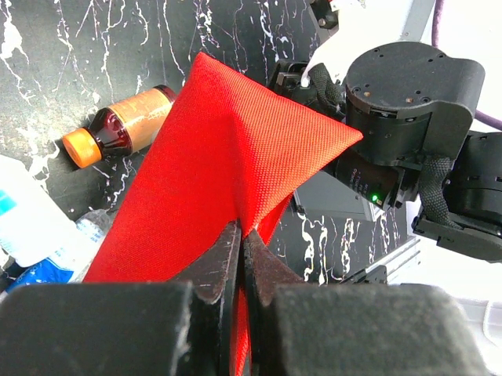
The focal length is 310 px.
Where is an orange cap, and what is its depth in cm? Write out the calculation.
Pixel: (81, 147)
Endpoints: (73, 131), (90, 164)
Size in pixels = √((90 − 73)² + (164 − 131)²) = 37 px
True size ≈ 2.8 cm
Depth = focal length × true size ÷ size in pixels = 310 × 2.8 ÷ 37 = 23.5 cm
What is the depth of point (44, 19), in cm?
24.4
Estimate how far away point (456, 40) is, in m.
0.64
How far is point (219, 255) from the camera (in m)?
0.10
